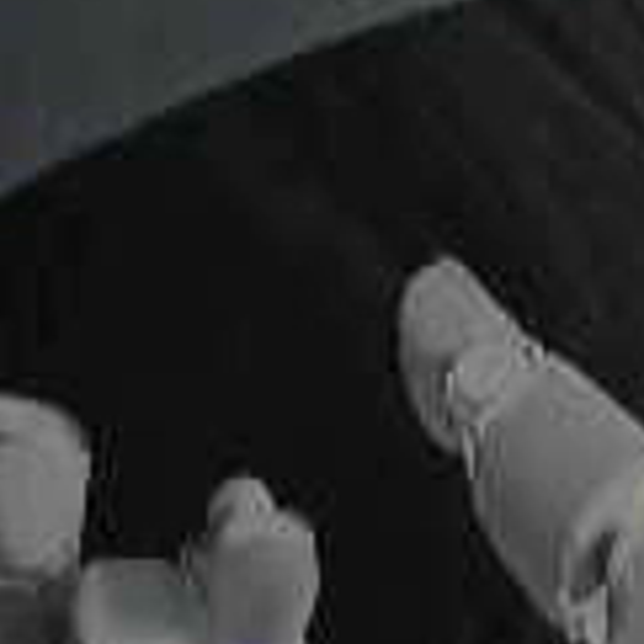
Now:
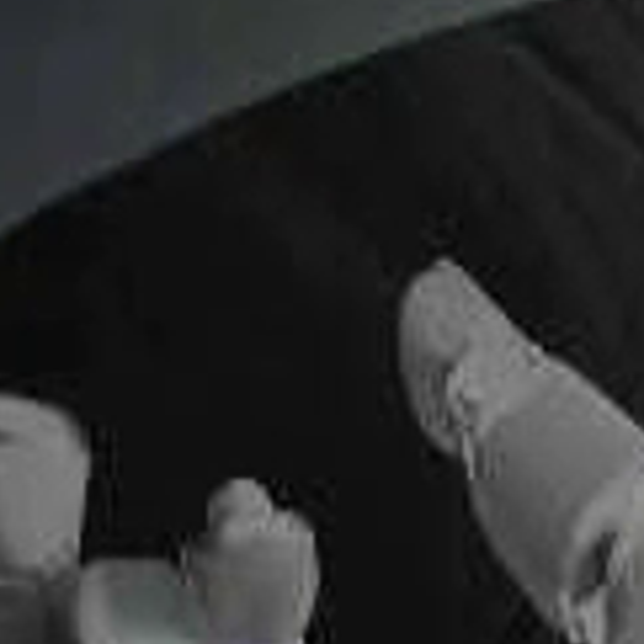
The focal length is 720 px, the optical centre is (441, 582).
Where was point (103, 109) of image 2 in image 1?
[94, 81]
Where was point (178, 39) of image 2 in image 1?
[170, 13]
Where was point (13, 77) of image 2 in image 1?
[1, 46]
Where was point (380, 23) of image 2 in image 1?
[375, 3]
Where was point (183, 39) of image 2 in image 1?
[175, 13]
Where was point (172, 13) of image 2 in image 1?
out of view
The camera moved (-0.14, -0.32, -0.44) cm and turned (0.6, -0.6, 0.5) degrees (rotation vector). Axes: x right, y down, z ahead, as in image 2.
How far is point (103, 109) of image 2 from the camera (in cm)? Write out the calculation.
Same point in image 1: (94, 81)
Lens distortion: too large to triangulate
Estimated depth ≈ 28.0 cm
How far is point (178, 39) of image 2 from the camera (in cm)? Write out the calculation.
Same point in image 1: (170, 13)
Lens distortion: too large to triangulate
Estimated depth ≈ 28.7 cm
